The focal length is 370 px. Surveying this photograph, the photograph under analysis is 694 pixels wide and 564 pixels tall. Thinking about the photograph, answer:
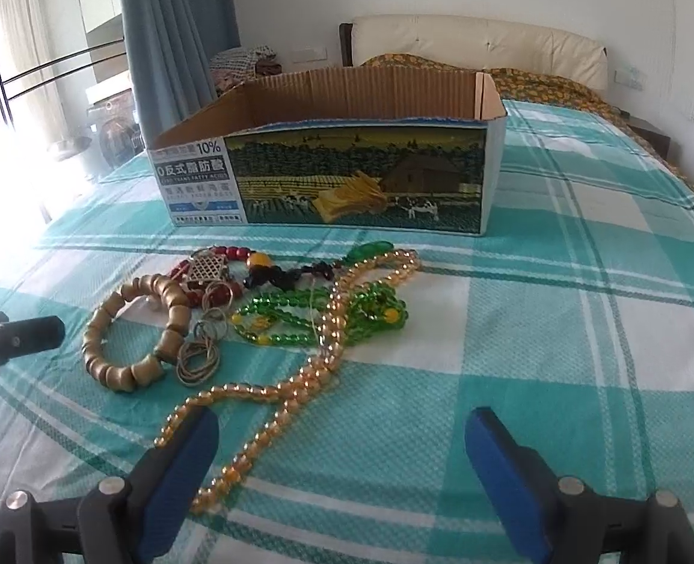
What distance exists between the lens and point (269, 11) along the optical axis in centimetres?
209.3

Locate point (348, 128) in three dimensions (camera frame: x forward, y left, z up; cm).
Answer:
(22.7, -0.1, 10.0)

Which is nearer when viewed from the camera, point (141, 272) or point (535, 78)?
point (141, 272)

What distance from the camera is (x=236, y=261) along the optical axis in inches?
10.28

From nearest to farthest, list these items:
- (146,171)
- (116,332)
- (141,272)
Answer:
(116,332) < (141,272) < (146,171)

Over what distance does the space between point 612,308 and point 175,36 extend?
209.6 centimetres

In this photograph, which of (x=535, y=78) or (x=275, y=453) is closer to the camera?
(x=275, y=453)

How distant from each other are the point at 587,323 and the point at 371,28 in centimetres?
242.2

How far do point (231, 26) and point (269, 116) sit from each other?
8.392 feet

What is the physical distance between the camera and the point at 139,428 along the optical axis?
15.6cm

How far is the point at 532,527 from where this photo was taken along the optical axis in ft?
0.19

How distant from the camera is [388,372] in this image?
0.17 meters

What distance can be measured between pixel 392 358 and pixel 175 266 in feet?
0.61

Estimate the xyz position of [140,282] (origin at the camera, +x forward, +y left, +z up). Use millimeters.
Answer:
(224, 141, 1)

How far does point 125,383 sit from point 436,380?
0.532 ft

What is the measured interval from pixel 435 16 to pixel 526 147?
2094 mm

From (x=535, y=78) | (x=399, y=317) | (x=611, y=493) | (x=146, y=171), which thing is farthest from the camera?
(x=535, y=78)

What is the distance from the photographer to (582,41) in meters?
1.61

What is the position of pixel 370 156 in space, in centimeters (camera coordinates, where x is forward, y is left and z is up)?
(23.7, -1.6, 8.4)

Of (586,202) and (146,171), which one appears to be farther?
(146,171)

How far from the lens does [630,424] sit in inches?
5.03

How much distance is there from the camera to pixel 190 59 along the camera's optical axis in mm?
1596

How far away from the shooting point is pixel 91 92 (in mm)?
2050
